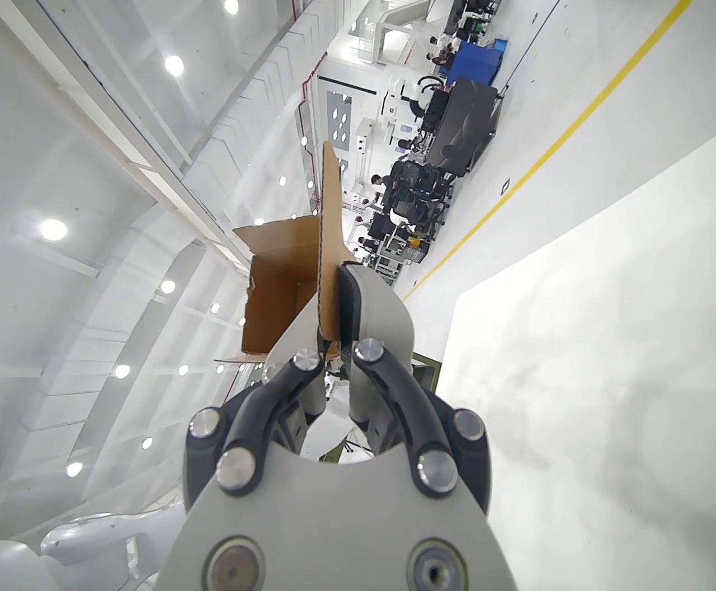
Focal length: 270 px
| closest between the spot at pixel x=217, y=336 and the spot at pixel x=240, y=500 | spot at pixel x=240, y=500 |
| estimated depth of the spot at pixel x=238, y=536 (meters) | 0.05 |
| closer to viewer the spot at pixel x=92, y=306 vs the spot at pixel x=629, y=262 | spot at pixel x=629, y=262 |
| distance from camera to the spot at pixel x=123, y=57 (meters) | 2.84 |
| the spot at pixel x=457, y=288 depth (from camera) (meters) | 2.79 |
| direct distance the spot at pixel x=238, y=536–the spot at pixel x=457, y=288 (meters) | 3.00 |
